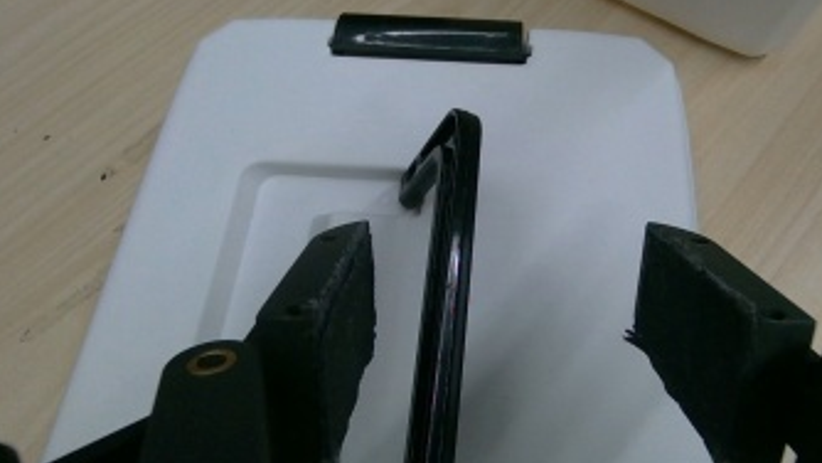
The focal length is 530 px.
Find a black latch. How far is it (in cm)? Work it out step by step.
Position in the image: (431, 35)
Endpoints: (333, 34), (527, 43)
Span in pixels = sqrt((527 - 333)^2 + (43 - 34)^2) = 194 px
True span: about 6.9 cm
Distance = focal length * true span / span in pixels = 530 * 6.9 / 194 = 18.9 cm
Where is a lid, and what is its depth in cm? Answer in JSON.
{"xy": [244, 116], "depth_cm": 18.0}
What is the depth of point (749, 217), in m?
0.19
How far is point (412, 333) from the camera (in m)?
0.15
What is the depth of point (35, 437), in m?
0.17
